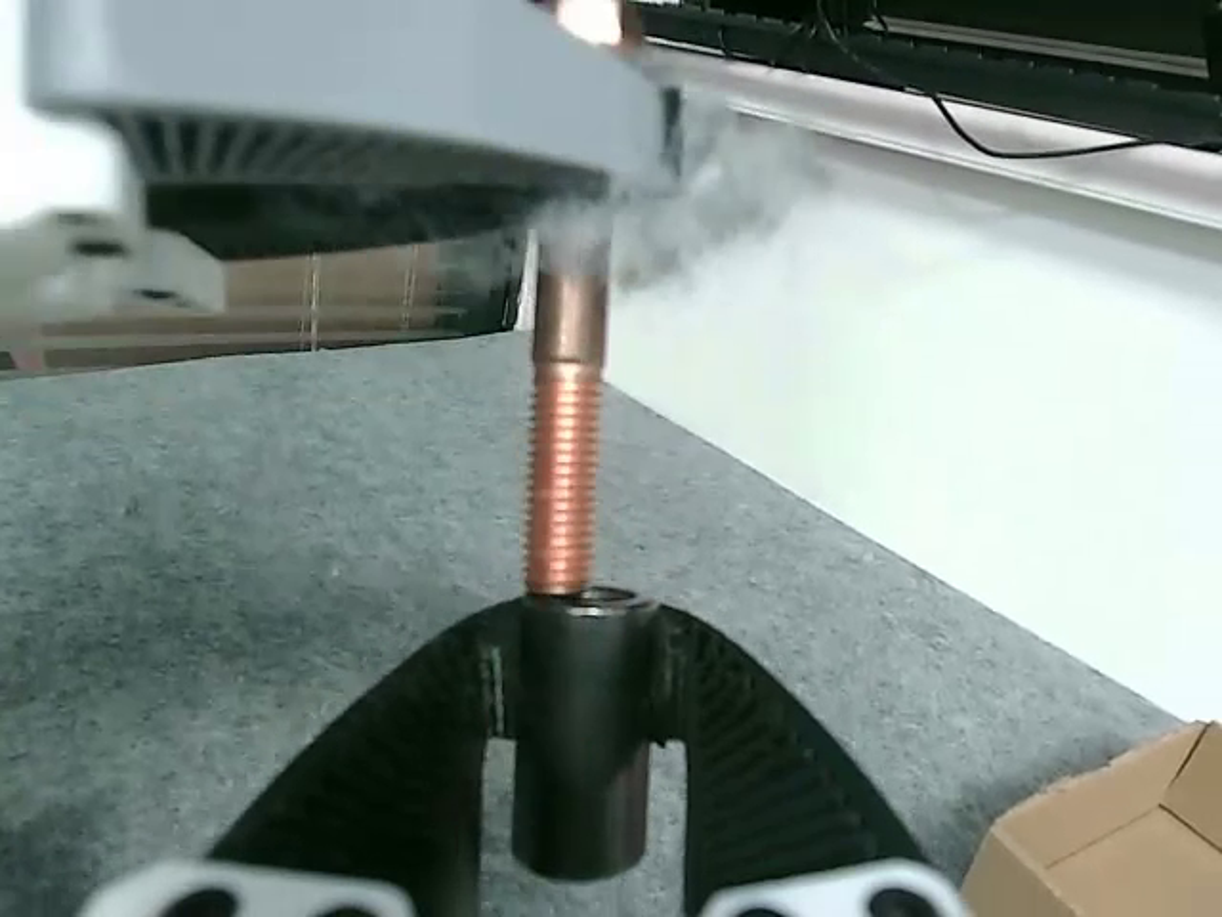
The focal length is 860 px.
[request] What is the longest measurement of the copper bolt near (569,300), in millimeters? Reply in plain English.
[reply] Physically, the copper bolt near (569,300) is about 46 mm in length.
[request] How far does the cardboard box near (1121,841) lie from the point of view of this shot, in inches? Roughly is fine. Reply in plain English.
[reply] In camera coordinates, the cardboard box near (1121,841) has a depth of 14 in.
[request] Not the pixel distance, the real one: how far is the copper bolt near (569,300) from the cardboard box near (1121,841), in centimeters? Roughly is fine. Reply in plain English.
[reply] In the real scene, the copper bolt near (569,300) and the cardboard box near (1121,841) are separated by 37 cm, point to point.
